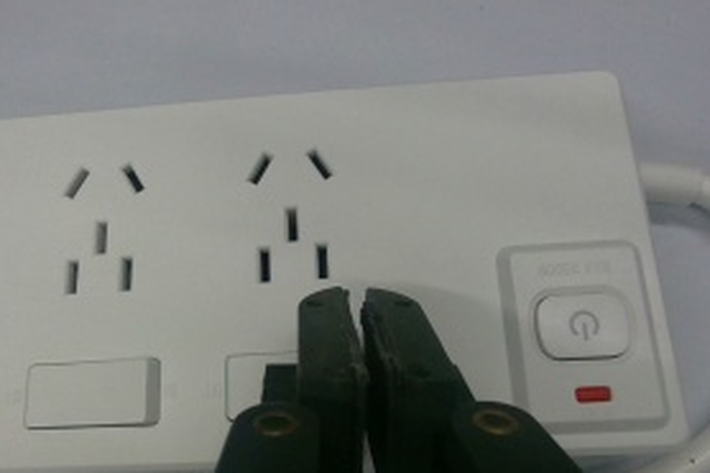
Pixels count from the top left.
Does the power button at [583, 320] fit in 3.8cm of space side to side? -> Yep.
